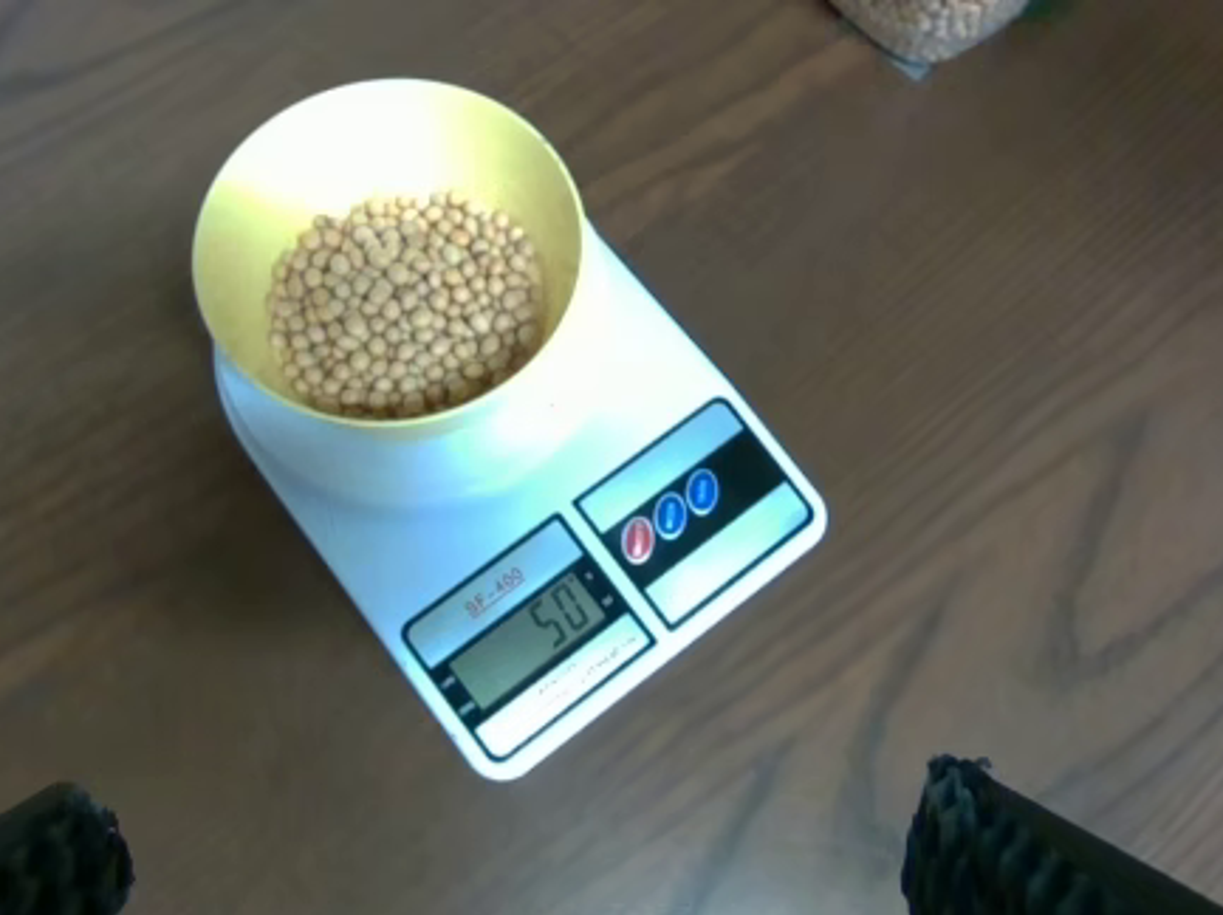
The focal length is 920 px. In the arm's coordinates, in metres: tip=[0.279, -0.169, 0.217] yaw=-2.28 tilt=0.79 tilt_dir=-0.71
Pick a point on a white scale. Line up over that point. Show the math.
White scale: at (543, 580)
Where the gripper would land: (510, 829)
Gap right in the image ≈ 0.011 m
Gap up in the image ≈ 0.079 m
Image right, in the arm's axes = (cos(yaw), sin(yaw)) = (cos(-2.28), sin(-2.28)) = (-0.651, -0.759)
Image up, in the arm's axes = (-sin(yaw), cos(yaw)) = (0.759, -0.651)
Move = gap right × image right + gap up × image up = 0.011 × (-0.651, -0.759) + 0.079 × (0.759, -0.651) = (0.053, -0.060) m
Target = tip + move = (0.279, -0.169) + (0.053, -0.060) = (0.332, -0.229) m
Distance to move = √(0.053² + (-0.060)²) = 0.080 m
Lined up before the move (within 0.02 m)? 0.080 ≥ 0.02, so no
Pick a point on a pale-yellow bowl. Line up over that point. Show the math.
Pale-yellow bowl: at (379, 139)
Where the gripper would land: (510, 829)
Gap right in the image ≈ -0.045 m
Gap up in the image ≈ 0.217 m
Image right, in the arm's axes = (cos(yaw), sin(yaw)) = (cos(-2.28), sin(-2.28)) = (-0.651, -0.759)
Image up, in the arm's axes = (-sin(yaw), cos(yaw)) = (0.759, -0.651)
Move = gap right × image right + gap up × image up = -0.045 × (-0.651, -0.759) + 0.217 × (0.759, -0.651) = (0.194, -0.107) m
Target = tip + move = (0.279, -0.169) + (0.194, -0.107) = (0.473, -0.276) m
Distance to move = √(0.194² + (-0.107)²) = 0.222 m
Lined up before the move (within 0.02 m)? 0.222 ≥ 0.02, so no
